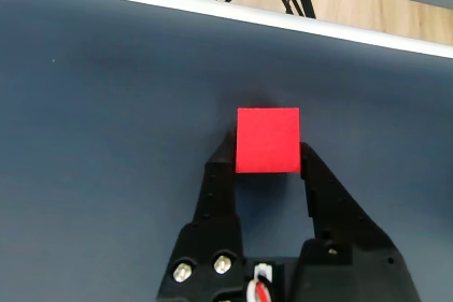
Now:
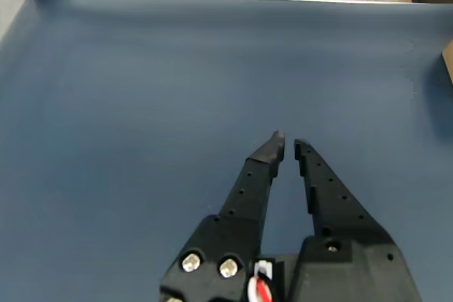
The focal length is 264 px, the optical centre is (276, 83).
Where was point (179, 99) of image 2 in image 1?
[35, 121]
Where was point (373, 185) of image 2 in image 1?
hidden
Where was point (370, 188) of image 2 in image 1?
out of view
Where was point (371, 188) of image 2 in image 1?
out of view
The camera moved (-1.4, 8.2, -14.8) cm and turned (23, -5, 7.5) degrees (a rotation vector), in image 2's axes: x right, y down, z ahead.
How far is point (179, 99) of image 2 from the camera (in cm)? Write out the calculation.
In image 1: (35, 121)
Lens distortion: small
Corrected for the turn = (35, 121) rotated by (-23, 5, -7.5) degrees = (52, 270)
Disparity in y = 270 - 99 = 171 px
Pixels from centre = 270 - 83 = 187 px
Depth = (focal length * move down - pixels from centre * move ahead) / disparity = (264 * 8.2 - 187 * (-14.8)) / 171 = (2164.8 - (-2767.6)) / 171 = 4932.4 / 171 = 28.8 cm
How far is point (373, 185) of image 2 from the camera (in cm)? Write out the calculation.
In image 1: hidden, so can't triangulate
Depth: about 24.0 cm
